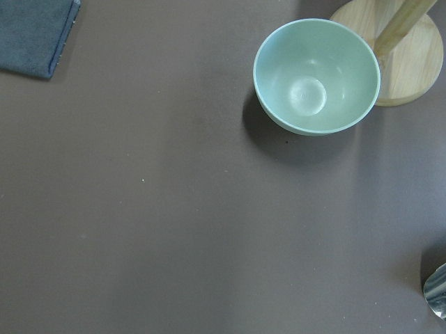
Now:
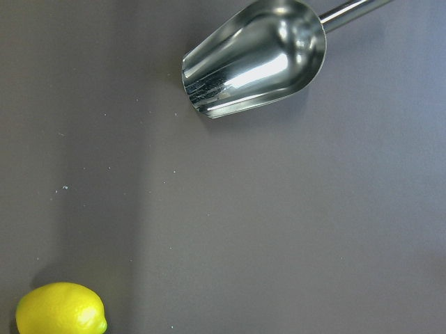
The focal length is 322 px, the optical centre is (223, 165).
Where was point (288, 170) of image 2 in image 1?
out of view
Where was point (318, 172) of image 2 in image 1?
out of view
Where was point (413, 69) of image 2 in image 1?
out of view
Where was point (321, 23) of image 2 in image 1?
out of view
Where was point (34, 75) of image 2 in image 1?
[276, 274]
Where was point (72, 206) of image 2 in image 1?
out of view
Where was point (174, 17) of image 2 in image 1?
[408, 223]
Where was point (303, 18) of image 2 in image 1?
out of view
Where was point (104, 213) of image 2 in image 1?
out of view
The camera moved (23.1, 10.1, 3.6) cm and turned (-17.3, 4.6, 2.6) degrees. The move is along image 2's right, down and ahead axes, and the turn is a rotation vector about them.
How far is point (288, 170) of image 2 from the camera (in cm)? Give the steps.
In image 1: out of view, so can't triangulate
Depth ≈ 36.3 cm
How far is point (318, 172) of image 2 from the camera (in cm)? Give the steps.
In image 1: out of view, so can't triangulate
Depth ≈ 36.6 cm
